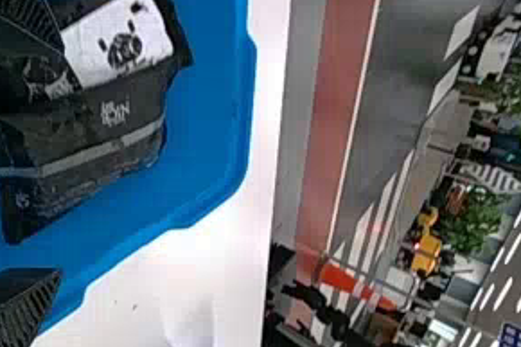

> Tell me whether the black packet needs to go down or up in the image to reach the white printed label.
Up.
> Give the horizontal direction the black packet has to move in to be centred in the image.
Right.
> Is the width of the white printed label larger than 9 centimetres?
No.
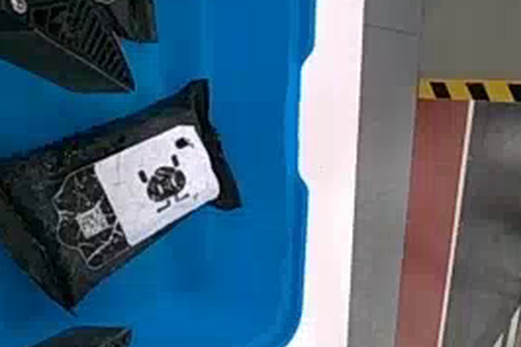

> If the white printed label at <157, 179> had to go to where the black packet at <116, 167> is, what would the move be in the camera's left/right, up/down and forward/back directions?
Left 1.7 centimetres, then up 0.5 centimetres, then back 1.7 centimetres.
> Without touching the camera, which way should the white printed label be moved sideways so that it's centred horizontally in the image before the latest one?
Right.
